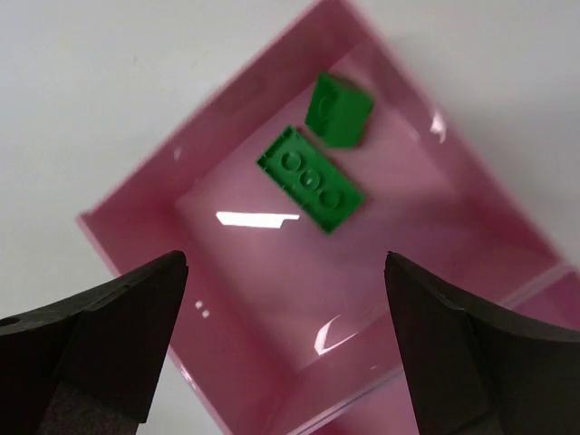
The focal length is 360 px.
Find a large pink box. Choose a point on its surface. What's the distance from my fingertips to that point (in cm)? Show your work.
Where the fingertips would meet: pixel (284, 260), depth ~ 14.9 cm
Large pink box: pixel (285, 343), depth ~ 23.6 cm
Forward = object depth - fingertip depth = 23.6 - 14.9 = 8.7 cm
Right of the fingertips ~ -0.3 cm
Down from the fingertips ~ 6.7 cm
Straight-line distance = sqrt(forward**2 + right**2 + down**2) = sqrt(8.7**2 + (-0.3)**2 + 6.7**2) = 11.0 cm
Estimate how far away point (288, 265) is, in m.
0.23
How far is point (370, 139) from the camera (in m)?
0.22
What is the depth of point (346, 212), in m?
0.22
